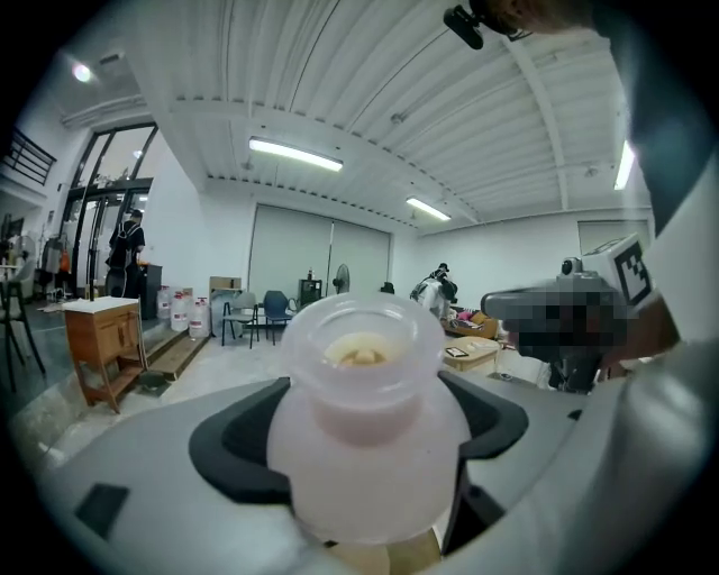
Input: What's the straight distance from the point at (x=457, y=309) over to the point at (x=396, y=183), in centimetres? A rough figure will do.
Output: 308 cm
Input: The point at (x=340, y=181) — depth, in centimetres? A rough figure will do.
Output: 277 cm
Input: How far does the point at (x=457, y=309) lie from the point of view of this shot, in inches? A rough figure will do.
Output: 146 in
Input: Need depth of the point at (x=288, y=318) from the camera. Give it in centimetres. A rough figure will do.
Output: 247 cm
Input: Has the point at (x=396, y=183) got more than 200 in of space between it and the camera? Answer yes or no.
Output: No
